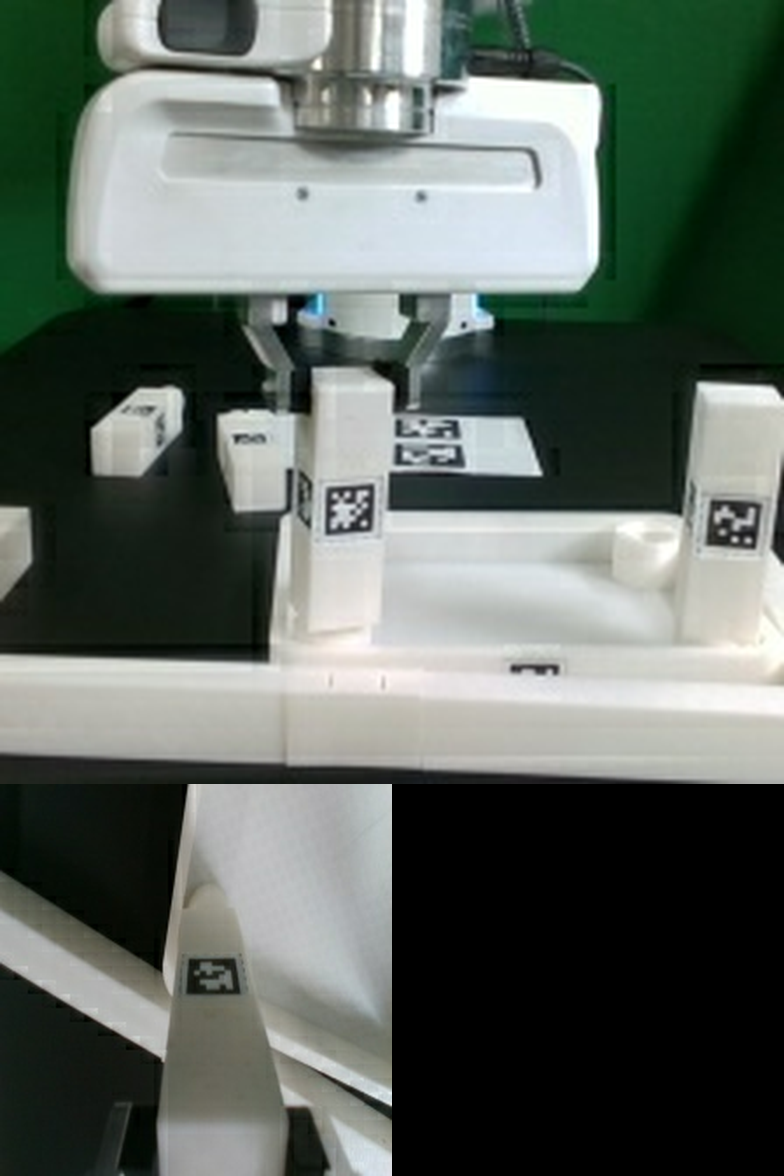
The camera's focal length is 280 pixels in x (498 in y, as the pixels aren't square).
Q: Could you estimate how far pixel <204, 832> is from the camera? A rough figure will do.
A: 7 in
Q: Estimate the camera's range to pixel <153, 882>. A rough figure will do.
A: 7 in
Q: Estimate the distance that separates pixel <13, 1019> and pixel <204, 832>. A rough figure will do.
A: 6 in
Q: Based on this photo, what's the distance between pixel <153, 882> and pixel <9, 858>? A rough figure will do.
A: 4 in
